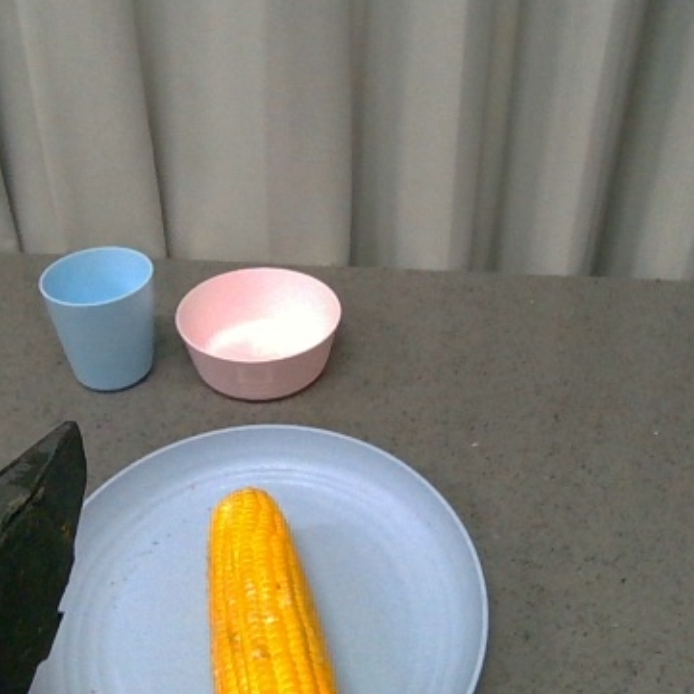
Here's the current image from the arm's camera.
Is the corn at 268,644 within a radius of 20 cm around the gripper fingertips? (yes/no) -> No
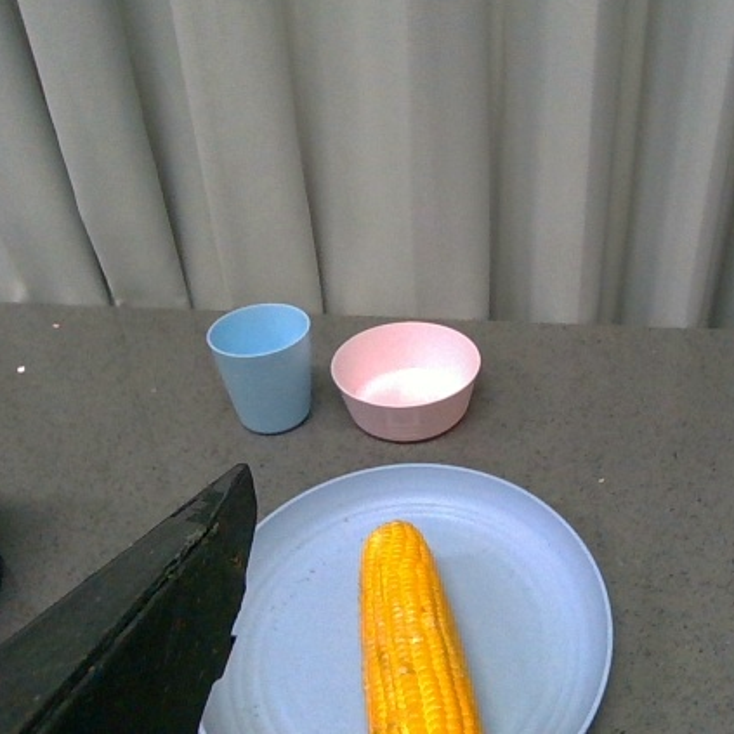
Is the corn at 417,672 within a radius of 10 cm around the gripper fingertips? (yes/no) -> No
